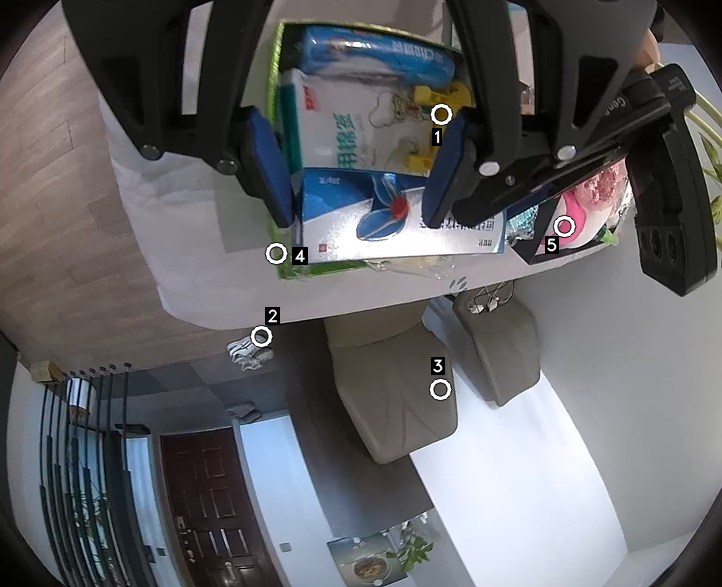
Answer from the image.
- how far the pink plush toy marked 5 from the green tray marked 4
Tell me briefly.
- Approximately 31 cm.
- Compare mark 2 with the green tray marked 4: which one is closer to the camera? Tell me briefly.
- The nearer one is the green tray marked 4.
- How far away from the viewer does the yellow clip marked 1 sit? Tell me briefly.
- Approximately 17 cm.
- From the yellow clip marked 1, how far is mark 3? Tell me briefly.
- Best guess: 101 cm.
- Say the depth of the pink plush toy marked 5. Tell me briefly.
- About 25 cm.
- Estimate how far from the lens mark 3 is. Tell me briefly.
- Roughly 101 cm.
